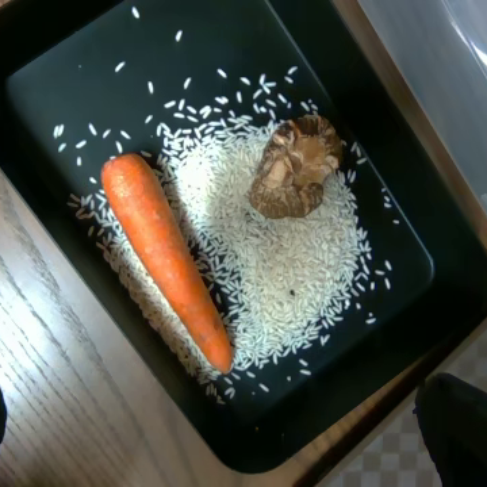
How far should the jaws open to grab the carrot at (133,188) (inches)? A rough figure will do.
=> Maybe 1 in.
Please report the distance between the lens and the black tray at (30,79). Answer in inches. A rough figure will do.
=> Roughly 10 in.
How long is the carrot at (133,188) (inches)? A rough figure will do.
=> I'd say 5 in.
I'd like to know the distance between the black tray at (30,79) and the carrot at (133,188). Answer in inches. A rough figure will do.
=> It's about 4 in.
